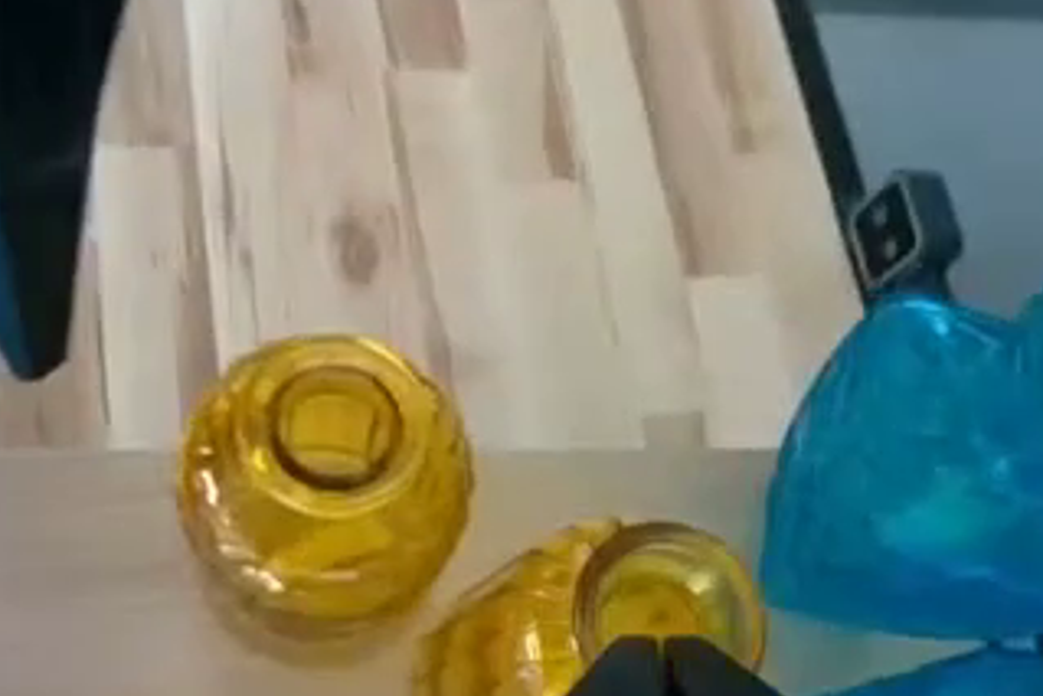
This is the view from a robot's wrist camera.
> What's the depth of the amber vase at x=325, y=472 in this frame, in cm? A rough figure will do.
20 cm.
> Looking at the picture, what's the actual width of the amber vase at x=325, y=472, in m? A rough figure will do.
0.06 m.
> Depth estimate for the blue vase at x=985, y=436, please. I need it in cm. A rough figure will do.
23 cm.
